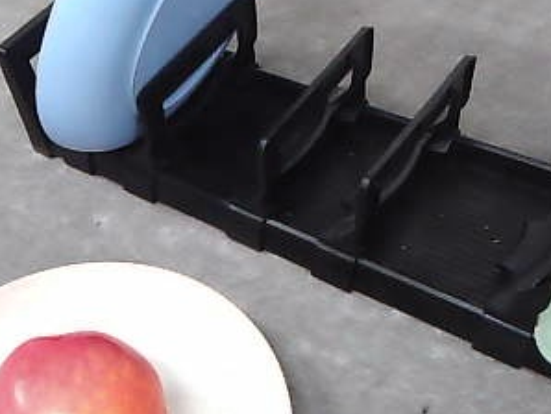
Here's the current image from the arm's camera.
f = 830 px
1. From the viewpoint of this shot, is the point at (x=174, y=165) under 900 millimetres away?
yes
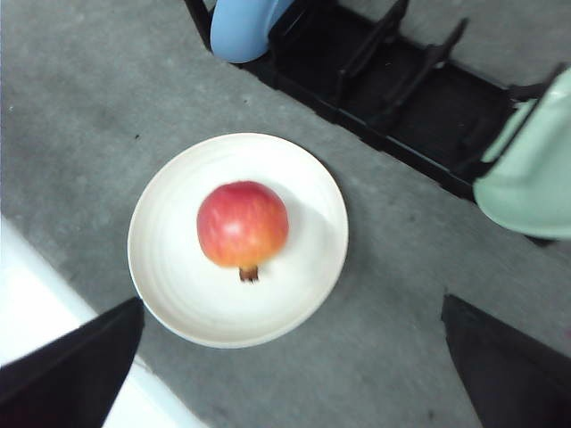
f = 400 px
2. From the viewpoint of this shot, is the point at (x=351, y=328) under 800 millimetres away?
yes
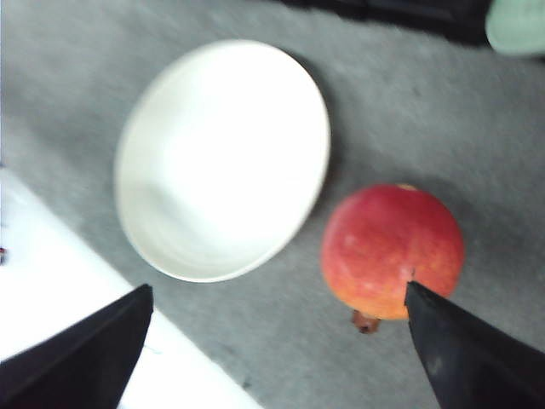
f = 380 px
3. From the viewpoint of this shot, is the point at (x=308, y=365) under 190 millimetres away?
no
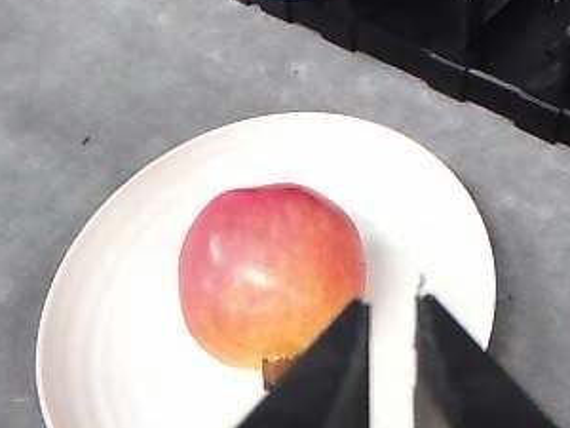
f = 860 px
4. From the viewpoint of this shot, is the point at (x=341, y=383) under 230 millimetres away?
yes
